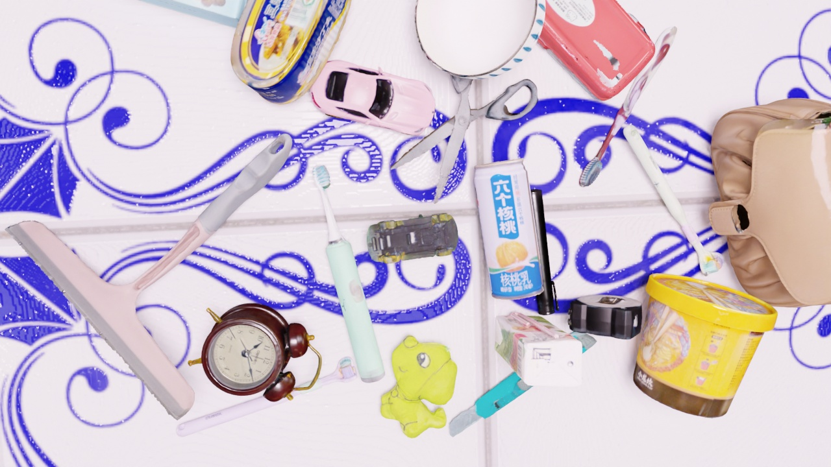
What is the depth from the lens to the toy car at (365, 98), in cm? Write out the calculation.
Edges: (314, 83), (434, 114)
Physical size across the view ≈ 11.9 cm
Size in pixels = √((434 - 314)² + (114 - 83)²) = 124 px
Focal length ≈ 600 px
Distance = focal length · physical size / size in pixels = 600 · 11.9 / 124 = 57.6 cm
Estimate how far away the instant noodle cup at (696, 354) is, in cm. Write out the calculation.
Edges: (646, 284), (775, 322)
Physical size across the view ≈ 13.6 cm
Size in pixels = √((775 - 646)² + (322 - 284)²) = 134 px
Distance = focal length · physical size / size in pixels = 600 · 13.6 / 134 = 60.9 cm
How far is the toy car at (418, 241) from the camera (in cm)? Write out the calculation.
Edges: (367, 245), (458, 232)
Physical size across the view ≈ 9.1 cm
Size in pixels = √((458 - 367)² + (245 - 232)²) = 92 px
Distance = focal length · physical size / size in pixels = 600 · 9.1 / 92 = 59.3 cm
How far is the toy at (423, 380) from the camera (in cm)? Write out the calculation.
Edges: (432, 342), (408, 437)
Physical size across the view ≈ 10.1 cm
Size in pixels = √((432 - 408)² + (437 - 342)²) = 98 px
Distance = focal length · physical size / size in pixels = 600 · 10.1 / 98 = 61.8 cm
